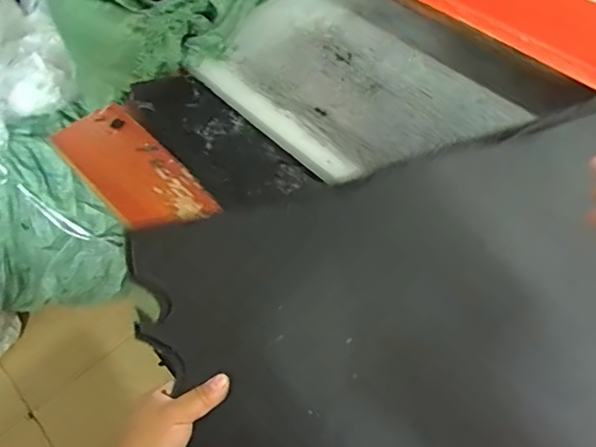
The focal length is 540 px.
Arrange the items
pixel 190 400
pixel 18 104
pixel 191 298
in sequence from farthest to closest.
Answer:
pixel 18 104
pixel 191 298
pixel 190 400

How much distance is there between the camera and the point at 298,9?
0.925 metres

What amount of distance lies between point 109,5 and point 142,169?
32.8cm

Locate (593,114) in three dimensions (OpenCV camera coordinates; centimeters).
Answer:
(34.6, -12.8, 63.8)

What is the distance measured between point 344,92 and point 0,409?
53.55 inches

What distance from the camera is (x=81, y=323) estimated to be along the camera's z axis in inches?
64.89

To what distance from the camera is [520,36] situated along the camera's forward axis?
739mm

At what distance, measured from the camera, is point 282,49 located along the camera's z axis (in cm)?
87.4

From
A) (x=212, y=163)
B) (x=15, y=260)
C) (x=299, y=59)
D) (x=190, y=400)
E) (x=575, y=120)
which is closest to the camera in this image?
(x=190, y=400)

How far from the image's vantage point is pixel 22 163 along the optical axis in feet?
4.334

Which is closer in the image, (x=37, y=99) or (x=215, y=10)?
(x=215, y=10)

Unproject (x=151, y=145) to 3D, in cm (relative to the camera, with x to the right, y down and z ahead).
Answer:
(-21.3, -11.4, 78.0)

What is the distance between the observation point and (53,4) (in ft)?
2.946

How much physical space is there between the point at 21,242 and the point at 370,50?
105.7 cm

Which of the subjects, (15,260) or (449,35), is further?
(15,260)

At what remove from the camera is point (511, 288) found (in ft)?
2.129

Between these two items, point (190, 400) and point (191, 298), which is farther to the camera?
point (191, 298)

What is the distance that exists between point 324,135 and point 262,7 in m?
0.305

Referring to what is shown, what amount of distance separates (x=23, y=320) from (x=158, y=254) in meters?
1.232

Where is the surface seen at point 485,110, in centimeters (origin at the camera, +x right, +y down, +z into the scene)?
(27.5, -16.6, 79.8)

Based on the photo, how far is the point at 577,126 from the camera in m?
0.643

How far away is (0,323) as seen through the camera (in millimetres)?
1515

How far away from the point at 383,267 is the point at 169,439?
1.084 ft
